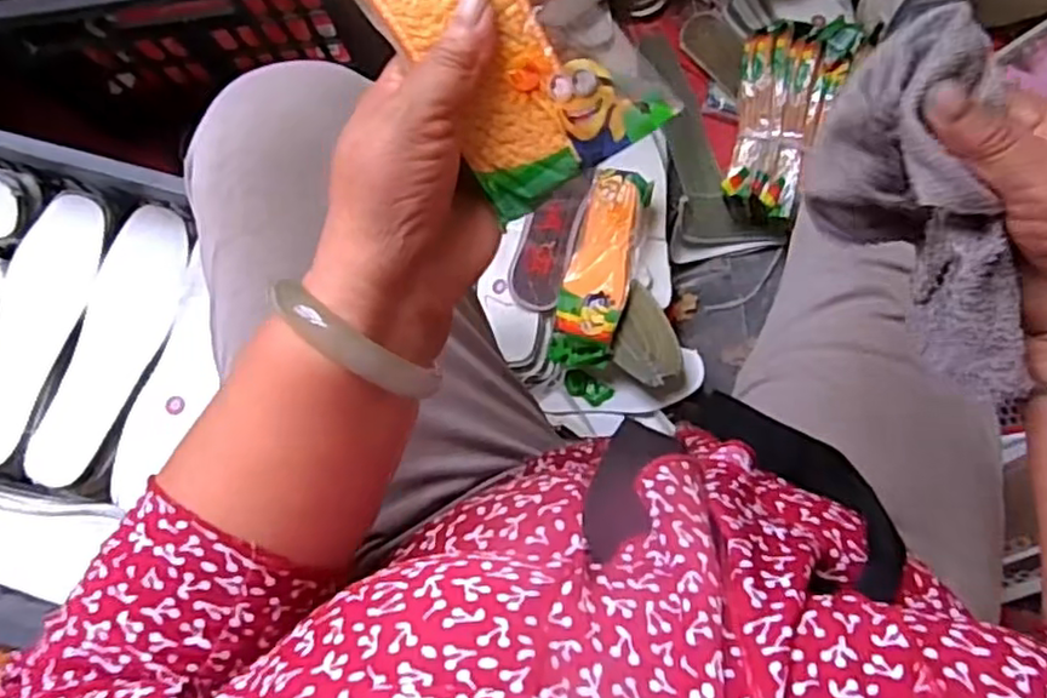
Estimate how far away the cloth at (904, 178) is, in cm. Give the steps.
Opposite edges: (950, 0), (999, 408)
Real size ~ 16.4 cm
Apparent size = sqrt((999 - 950)**2 + (408 - 0)**2) = 411 px
Focal length ~ 770 px
Depth = focal length * real size / apparent size = 770 * 16.4 / 411 = 30.7 cm
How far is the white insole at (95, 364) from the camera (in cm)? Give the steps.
Opposite edges: (169, 209), (52, 489)
Real size ~ 23.9 cm
Apparent size = sqrt((169 - 52)**2 + (489 - 209)**2) = 303 px
Depth = focal length * real size / apparent size = 770 * 23.9 / 303 = 60.7 cm
